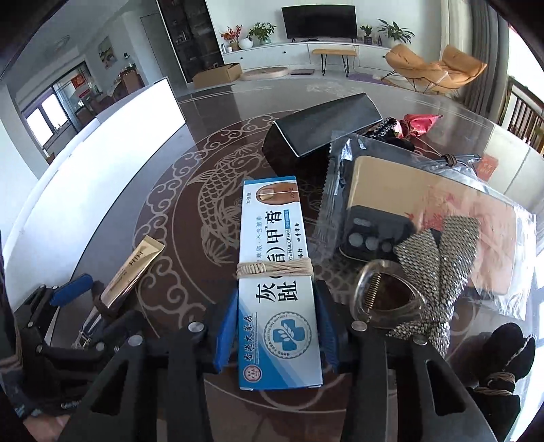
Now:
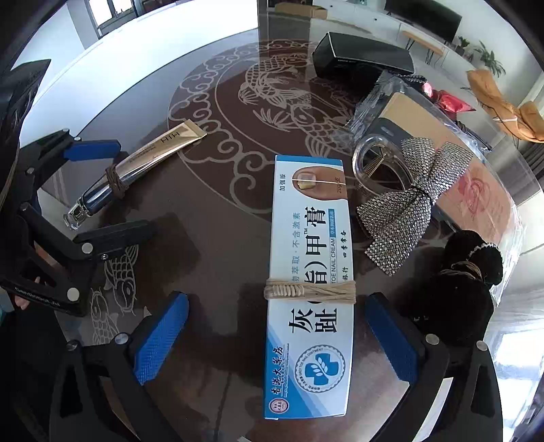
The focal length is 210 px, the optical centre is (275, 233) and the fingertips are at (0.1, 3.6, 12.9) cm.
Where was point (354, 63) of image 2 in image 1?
[320, 149]
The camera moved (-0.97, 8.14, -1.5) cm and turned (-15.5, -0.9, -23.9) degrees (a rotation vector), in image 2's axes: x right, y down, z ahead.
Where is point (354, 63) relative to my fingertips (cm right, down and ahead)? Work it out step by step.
Same point in image 1: (320, 149)
Lens distortion: too large to triangulate
Depth ≈ 13.3 cm
Right of the camera ≈ 7.3 cm
Down from the camera ≈ -15.6 cm
From the fingertips = (right, down, depth) - fingertips = (7.3, -15.6, 13.3) - (0.1, 3.6, 12.9) = (7.2, -19.2, 0.4) cm
Is that point where the fingertips would close? no
